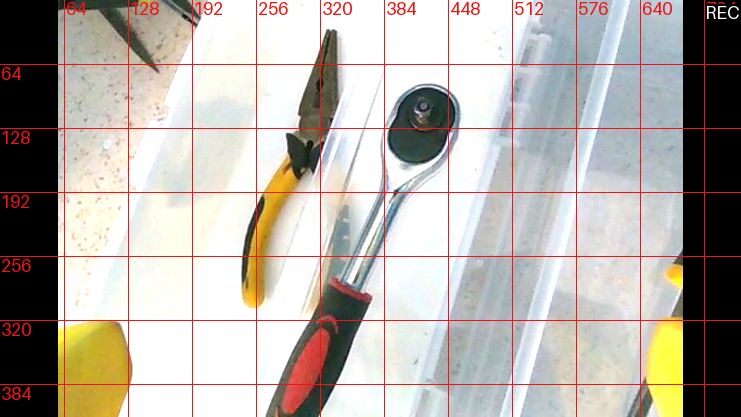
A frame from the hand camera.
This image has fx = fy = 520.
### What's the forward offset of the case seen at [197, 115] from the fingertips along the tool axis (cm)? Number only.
17.6

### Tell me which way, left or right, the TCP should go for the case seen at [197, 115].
left

